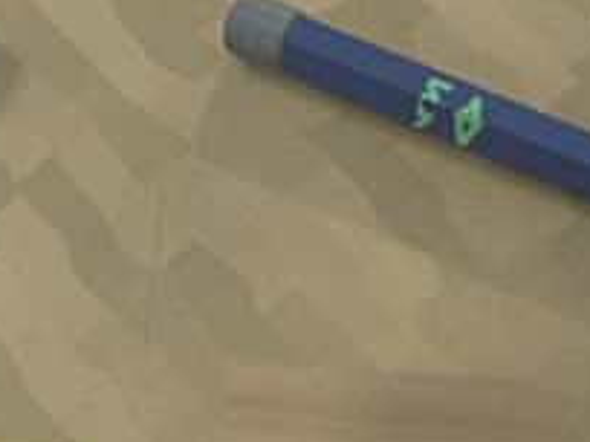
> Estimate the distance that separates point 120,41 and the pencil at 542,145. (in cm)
7.4 cm
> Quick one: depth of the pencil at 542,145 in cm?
23.4 cm
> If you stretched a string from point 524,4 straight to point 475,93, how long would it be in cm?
2.8 cm
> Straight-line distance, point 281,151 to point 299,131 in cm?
0.5 cm
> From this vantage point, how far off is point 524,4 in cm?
25.7 cm
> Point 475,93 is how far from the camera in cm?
23.9 cm
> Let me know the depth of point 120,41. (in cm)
26.0 cm
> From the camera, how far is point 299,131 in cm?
25.0 cm
